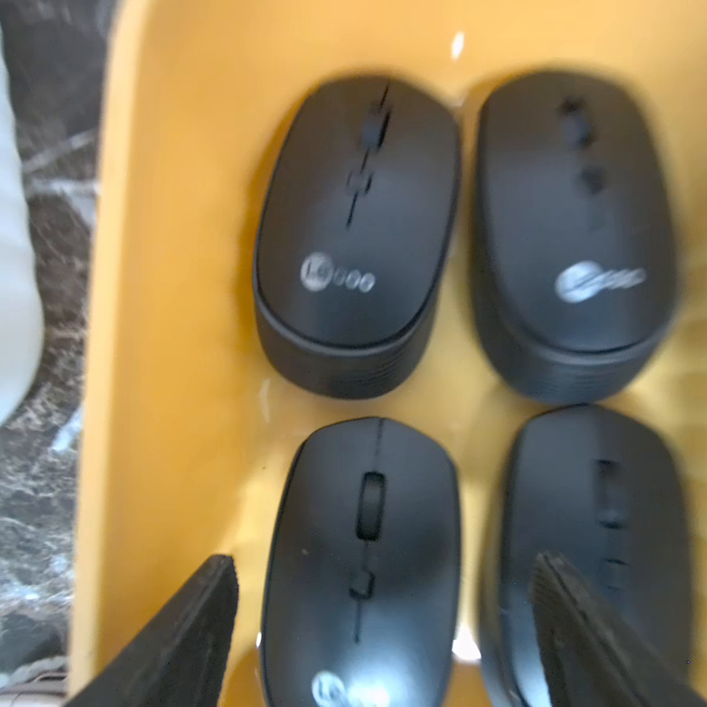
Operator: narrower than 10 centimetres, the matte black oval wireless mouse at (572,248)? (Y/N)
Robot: Y
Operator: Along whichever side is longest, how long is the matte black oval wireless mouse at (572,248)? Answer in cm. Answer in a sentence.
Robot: In the real world, the longest dimension of the matte black oval wireless mouse at (572,248) is about 9.1 centimetres.
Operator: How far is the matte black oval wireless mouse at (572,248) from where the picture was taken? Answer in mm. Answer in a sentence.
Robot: Along the camera's viewing axis, the matte black oval wireless mouse at (572,248) is 110 millimetres out.
